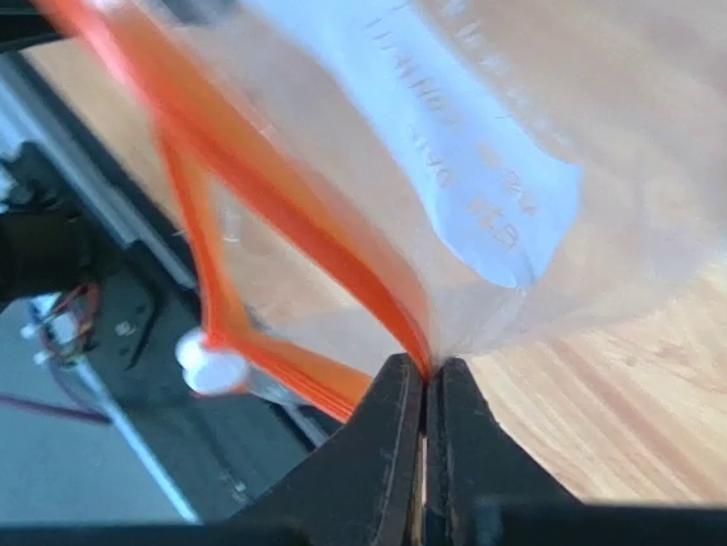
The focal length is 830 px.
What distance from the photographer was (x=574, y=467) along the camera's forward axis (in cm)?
38.0

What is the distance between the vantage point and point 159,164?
1.843ft

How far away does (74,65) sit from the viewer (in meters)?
0.62

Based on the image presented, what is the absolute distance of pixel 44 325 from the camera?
0.66 m

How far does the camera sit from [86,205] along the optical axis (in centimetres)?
61.8

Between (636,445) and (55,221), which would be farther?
(55,221)

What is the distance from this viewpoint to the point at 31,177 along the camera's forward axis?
65.1cm

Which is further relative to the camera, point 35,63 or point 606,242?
point 35,63

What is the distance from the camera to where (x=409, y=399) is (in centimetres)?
12.0

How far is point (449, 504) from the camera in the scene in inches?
3.32

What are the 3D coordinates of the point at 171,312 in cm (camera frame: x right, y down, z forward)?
(-12.8, 2.7, 56.8)

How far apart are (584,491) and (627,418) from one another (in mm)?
44

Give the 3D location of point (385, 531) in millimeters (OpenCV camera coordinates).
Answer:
(2, 24, 76)

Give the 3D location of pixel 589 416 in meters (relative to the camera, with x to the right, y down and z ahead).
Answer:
(0.104, 0.066, 0.371)

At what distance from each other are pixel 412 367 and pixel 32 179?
58.1 centimetres

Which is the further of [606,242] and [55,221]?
[55,221]

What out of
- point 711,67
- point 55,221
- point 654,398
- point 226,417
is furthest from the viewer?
point 55,221

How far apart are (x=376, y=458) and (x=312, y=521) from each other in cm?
1.9

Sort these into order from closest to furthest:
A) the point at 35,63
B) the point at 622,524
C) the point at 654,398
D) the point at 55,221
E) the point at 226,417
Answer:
the point at 622,524 → the point at 654,398 → the point at 226,417 → the point at 55,221 → the point at 35,63

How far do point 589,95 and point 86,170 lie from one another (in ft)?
1.32

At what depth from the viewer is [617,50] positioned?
1.126 ft

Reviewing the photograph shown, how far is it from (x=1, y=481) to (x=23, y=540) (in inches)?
31.80

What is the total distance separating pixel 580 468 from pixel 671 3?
0.21 meters
